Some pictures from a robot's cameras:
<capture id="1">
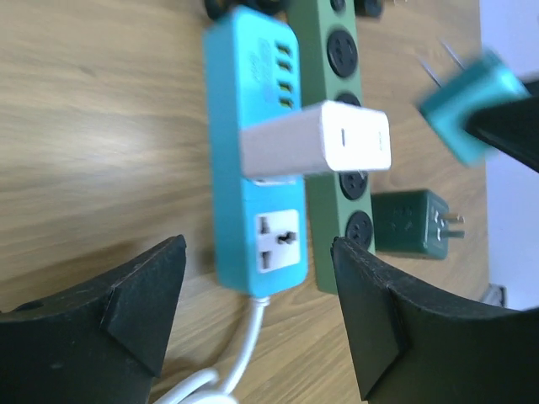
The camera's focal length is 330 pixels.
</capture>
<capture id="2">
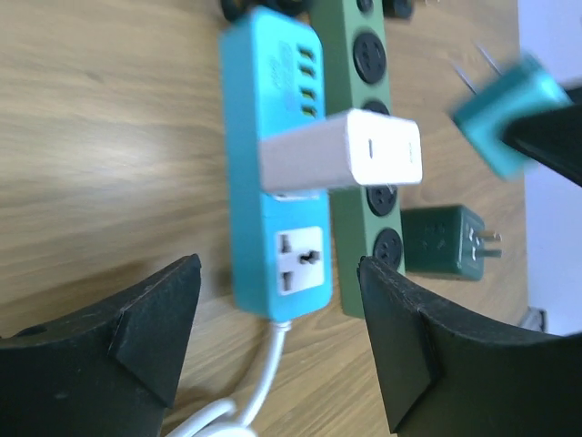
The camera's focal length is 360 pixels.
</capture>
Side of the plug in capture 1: right.
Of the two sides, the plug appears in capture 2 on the right.
